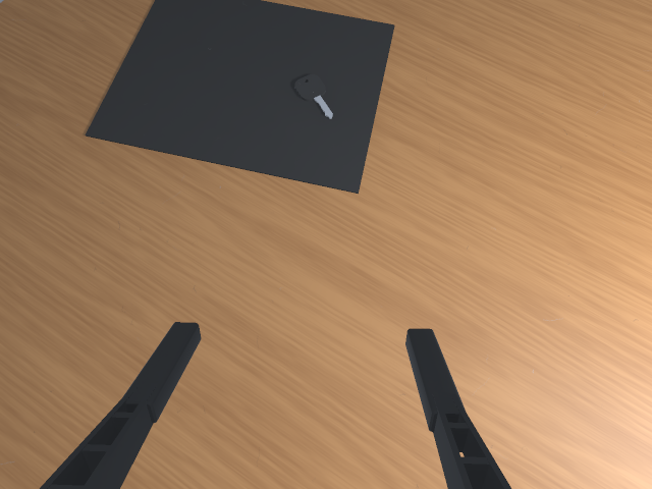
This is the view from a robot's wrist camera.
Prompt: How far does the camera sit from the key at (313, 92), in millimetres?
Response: approximately 334 millimetres

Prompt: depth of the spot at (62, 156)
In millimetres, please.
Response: approximately 313 millimetres

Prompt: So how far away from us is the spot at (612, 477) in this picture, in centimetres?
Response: approximately 24.2 centimetres

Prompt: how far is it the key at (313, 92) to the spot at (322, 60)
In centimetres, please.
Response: approximately 4.3 centimetres

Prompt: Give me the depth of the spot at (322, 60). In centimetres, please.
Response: approximately 34.9 centimetres

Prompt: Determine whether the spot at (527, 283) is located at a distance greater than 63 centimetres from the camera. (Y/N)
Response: N

